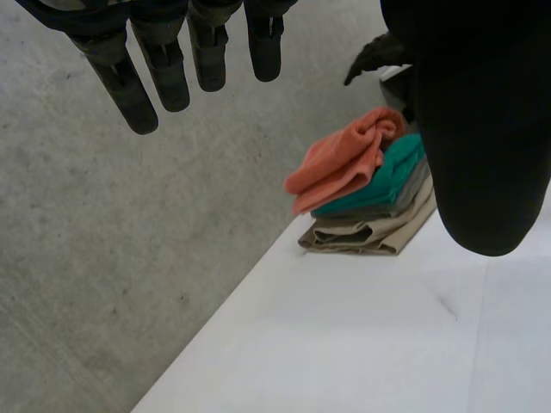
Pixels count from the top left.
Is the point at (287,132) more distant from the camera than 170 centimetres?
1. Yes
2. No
2.
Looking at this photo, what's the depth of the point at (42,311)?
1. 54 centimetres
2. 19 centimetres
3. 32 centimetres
1.
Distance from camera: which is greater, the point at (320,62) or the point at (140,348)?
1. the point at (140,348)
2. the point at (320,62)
2.
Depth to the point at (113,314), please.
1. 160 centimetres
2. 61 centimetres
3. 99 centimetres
2.
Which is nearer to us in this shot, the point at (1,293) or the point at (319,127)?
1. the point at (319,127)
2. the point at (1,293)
2.
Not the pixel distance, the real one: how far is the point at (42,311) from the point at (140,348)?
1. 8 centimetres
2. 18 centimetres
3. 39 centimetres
2.
